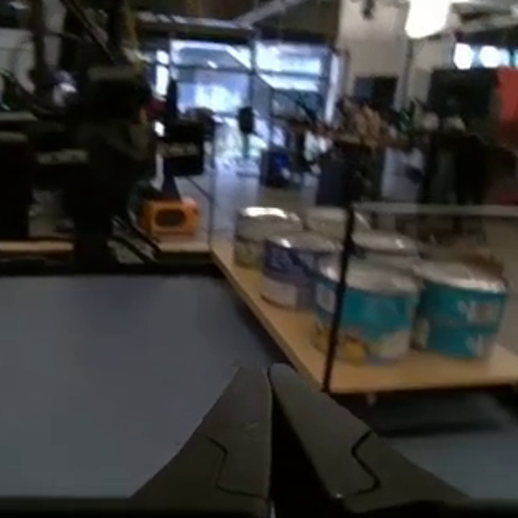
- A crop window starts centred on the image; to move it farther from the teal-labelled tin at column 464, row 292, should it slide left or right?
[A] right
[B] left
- B
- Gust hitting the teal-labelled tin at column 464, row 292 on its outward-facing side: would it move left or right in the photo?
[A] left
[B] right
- A
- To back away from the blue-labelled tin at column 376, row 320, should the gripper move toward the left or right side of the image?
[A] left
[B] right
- A
